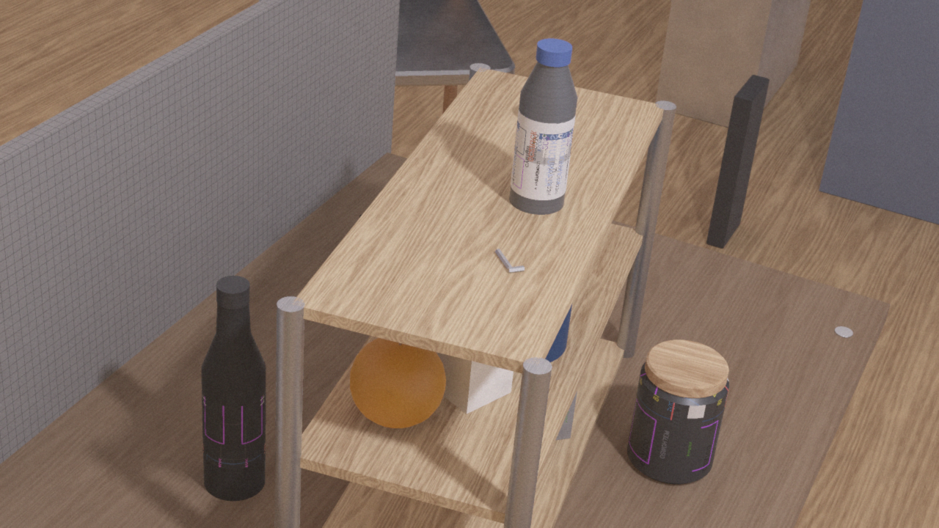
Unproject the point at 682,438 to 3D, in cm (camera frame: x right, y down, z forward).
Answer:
(21.2, 17.4, 145.3)

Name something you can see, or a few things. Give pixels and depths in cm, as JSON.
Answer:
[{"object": "jar", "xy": [678, 411], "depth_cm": 143.7}]

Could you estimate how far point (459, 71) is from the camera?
8.716 ft

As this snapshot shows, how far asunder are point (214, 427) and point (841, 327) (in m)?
0.793

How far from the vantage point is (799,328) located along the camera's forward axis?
1757mm

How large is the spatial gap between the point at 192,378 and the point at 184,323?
10.6 cm

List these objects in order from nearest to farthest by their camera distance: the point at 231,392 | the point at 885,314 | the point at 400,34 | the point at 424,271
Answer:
the point at 424,271 < the point at 231,392 < the point at 885,314 < the point at 400,34

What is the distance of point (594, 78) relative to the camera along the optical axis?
3786mm

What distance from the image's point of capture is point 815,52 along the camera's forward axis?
13.295 feet

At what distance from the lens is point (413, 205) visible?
130.0cm

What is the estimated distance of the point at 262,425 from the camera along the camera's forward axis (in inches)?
54.94

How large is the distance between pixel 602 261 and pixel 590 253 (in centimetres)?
28.6

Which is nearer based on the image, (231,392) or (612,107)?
(231,392)

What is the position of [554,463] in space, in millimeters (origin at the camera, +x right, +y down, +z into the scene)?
(86, 203, 1487)

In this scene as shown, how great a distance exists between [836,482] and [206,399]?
4.663ft

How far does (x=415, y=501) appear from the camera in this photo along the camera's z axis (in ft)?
4.664

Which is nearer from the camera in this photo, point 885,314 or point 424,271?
point 424,271

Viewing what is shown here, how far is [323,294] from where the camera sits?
3.830ft
